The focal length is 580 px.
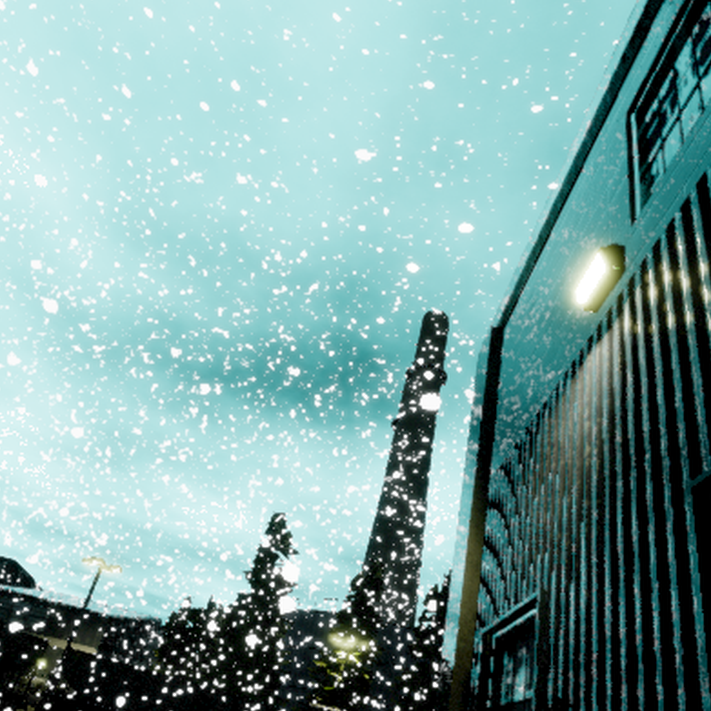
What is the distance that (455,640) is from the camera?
5980mm

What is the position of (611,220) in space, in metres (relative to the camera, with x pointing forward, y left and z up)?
(5.27, -2.14, 1.07)

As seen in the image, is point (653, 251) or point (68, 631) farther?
point (68, 631)

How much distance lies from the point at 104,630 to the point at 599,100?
4094cm

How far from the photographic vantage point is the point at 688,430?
3102mm

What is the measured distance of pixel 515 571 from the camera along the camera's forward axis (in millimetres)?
5236

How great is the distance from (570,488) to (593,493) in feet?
1.53

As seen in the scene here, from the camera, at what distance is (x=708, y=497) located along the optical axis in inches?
110

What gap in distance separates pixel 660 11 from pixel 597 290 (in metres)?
2.48

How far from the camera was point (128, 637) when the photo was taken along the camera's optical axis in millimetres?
40386

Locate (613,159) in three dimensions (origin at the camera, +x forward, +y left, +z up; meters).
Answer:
(5.69, -2.29, 1.68)

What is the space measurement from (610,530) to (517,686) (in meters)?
2.16

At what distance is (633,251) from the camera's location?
4577 mm

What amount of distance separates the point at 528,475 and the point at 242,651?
139 feet

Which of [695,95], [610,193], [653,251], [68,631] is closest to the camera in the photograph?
[653,251]

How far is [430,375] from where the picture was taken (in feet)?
34.1

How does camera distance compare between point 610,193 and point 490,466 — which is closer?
point 610,193

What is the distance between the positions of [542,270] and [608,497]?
404 centimetres

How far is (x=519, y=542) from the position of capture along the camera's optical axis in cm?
537

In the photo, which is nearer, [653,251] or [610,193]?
[653,251]

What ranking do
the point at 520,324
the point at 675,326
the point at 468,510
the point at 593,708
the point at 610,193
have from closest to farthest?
the point at 593,708 < the point at 675,326 < the point at 610,193 < the point at 468,510 < the point at 520,324

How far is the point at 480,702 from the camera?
5.15 metres

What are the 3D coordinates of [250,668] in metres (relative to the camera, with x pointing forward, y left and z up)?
(40.30, 7.94, -23.65)
